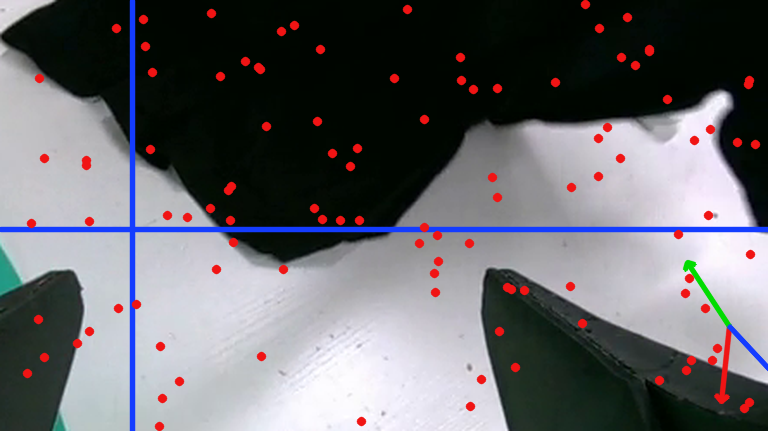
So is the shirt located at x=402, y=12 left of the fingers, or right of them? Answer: right
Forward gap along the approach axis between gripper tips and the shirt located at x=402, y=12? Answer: around 336 mm
